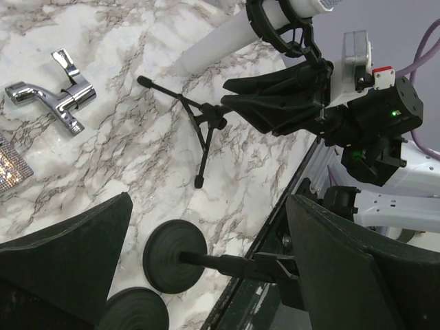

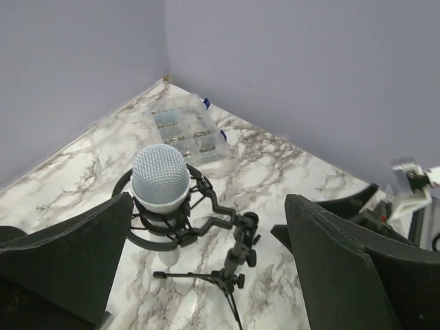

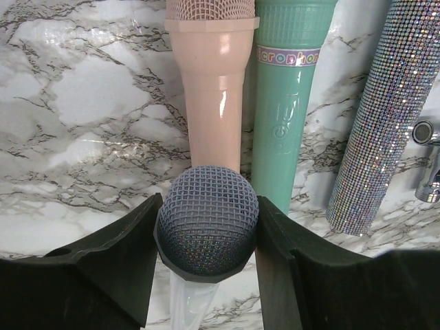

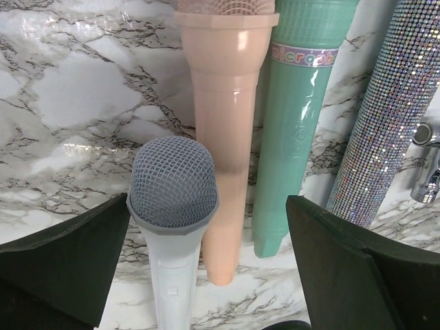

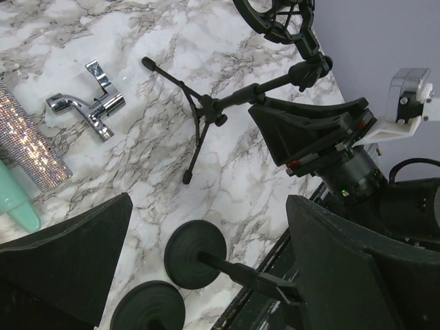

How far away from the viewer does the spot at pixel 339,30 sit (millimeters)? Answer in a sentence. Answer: I'd estimate 651 mm.
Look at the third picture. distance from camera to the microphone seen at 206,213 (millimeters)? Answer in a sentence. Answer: The microphone seen at 206,213 sits about 116 mm away.
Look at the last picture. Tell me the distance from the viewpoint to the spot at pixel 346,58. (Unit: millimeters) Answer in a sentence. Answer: Its depth is about 682 mm.
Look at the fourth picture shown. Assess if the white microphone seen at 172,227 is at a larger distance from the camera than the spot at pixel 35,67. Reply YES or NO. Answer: NO
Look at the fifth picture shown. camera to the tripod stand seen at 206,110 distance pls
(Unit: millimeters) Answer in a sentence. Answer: It's about 406 mm away.
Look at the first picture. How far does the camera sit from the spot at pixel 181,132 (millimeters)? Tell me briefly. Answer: Around 457 mm.
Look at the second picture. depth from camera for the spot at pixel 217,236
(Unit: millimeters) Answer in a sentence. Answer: The camera is 502 mm from the spot at pixel 217,236.
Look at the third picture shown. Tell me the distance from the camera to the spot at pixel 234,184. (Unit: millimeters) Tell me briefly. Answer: Somewhere near 127 mm.
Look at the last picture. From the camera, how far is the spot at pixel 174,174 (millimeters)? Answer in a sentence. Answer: I'd say 427 mm.
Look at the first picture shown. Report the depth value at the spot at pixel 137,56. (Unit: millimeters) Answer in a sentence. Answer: That's 419 mm.
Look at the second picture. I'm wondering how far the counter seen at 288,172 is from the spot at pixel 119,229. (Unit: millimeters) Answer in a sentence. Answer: I'd say 525 mm.
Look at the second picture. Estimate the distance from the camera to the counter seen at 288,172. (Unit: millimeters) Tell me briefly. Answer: Estimated at 616 mm.
